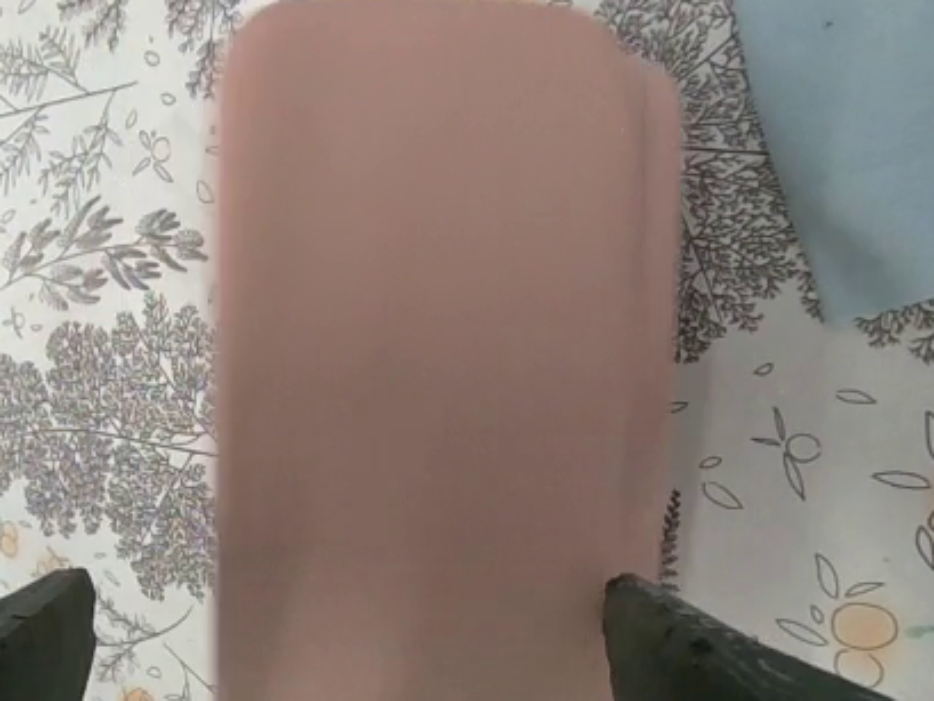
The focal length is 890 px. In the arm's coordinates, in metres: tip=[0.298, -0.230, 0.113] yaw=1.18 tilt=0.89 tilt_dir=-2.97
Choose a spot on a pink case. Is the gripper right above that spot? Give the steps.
Pink case: pixel (432, 450)
Where the gripper would land: (355, 591)
Gap right in the picture ≈ 0.011 m
Gap up in the picture ≈ 0.024 m
Picture right, in the arm's axes = (cos(yaw), sin(yaw)) = (cos(1.18), sin(1.18)) = (0.381, 0.925)
Picture up, in the arm's axes = (-sin(yaw), cos(yaw)) = (-0.925, 0.381)
Move = gap right × picture right + gap up × picture up = 0.011 × (0.381, 0.925) + 0.024 × (-0.925, 0.381) = (-0.018, 0.019) m
Target = tip + move = (0.298, -0.230) + (-0.018, 0.019) = (0.280, -0.211) m
Length of the move = √((-0.018)² + 0.019²) = 0.026 m
Lined up (within 0.02 m)? 0.026 ≥ 0.02, so no
